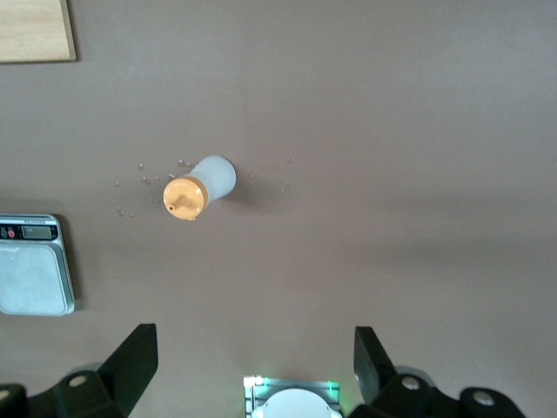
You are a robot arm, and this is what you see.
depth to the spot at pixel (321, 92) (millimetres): 531
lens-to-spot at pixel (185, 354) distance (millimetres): 690
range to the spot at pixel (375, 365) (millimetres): 116
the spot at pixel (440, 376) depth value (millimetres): 660
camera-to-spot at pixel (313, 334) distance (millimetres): 655
